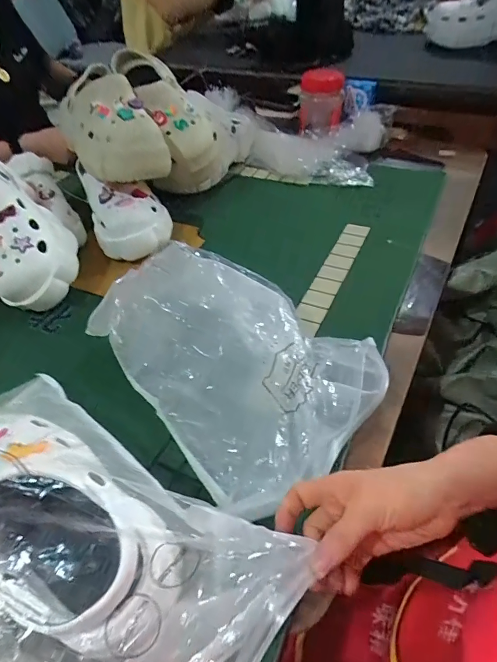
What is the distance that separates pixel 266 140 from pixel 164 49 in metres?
0.93

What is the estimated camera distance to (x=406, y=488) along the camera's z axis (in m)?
0.29

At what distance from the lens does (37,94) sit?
1.16 metres

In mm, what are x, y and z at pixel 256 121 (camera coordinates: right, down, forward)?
(19, -518, 1015)

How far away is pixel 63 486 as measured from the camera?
0.946 ft

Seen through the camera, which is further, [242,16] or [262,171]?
[242,16]

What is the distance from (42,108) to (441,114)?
105.5 centimetres

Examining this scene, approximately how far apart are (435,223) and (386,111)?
29.1cm

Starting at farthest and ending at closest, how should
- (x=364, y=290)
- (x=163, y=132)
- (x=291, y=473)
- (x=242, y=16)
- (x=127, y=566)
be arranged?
1. (x=242, y=16)
2. (x=364, y=290)
3. (x=163, y=132)
4. (x=291, y=473)
5. (x=127, y=566)

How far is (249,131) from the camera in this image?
2.852 ft

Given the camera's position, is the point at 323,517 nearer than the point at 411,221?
Yes

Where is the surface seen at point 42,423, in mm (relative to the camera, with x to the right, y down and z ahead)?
(-186, 84, 372)

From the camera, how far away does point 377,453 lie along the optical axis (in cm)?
40.5

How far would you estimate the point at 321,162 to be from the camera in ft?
2.79

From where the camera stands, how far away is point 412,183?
2.827 ft

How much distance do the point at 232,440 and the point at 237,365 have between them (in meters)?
0.08

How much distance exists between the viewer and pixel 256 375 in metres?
0.43

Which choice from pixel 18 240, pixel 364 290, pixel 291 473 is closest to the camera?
pixel 291 473

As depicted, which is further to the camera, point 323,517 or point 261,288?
point 261,288

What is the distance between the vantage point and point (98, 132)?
0.62 metres

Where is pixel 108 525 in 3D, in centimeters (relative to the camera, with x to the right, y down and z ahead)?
(-9.3, 12.9, 27.2)

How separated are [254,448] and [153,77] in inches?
27.08

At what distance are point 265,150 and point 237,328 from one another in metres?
0.58
